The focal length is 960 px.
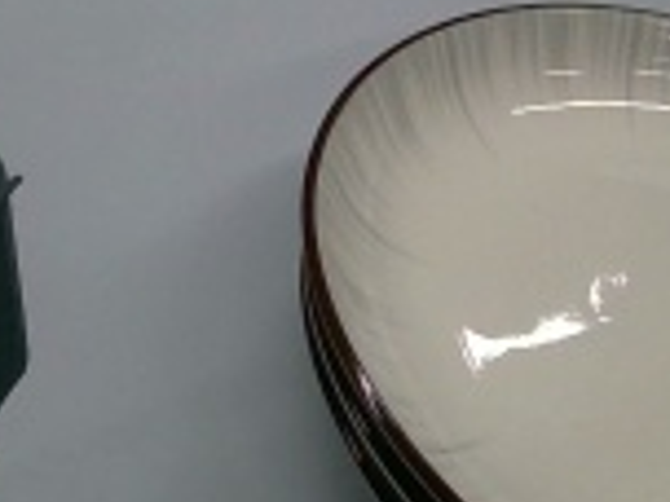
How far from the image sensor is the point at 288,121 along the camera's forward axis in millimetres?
280

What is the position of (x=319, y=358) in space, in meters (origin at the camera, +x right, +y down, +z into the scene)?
(-0.003, 0.019, 0.179)

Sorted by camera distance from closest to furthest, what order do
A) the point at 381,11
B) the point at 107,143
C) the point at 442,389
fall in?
the point at 442,389, the point at 107,143, the point at 381,11

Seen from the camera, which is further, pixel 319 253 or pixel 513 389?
pixel 513 389

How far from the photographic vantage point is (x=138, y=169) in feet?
0.846

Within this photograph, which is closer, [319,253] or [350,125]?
[319,253]

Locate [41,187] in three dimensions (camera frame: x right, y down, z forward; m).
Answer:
(-0.075, -0.017, 0.249)

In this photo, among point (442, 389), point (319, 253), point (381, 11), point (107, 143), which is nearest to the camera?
point (319, 253)

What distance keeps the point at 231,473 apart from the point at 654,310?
0.110 meters

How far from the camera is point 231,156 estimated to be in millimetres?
267

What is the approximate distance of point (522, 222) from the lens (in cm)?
24.3

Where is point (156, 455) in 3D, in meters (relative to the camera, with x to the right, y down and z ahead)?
(-0.036, 0.041, 0.203)

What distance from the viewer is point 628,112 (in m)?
0.265

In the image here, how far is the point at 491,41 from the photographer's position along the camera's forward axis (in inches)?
9.71

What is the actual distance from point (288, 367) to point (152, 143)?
0.266 ft

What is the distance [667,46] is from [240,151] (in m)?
0.124

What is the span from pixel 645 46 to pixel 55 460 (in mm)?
185

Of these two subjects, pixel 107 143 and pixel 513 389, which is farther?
pixel 107 143

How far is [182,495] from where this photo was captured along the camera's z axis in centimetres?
19.8

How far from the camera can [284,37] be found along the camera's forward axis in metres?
0.307

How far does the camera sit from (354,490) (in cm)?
20.5

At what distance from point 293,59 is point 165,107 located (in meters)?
0.048

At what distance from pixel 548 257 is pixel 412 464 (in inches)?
3.93
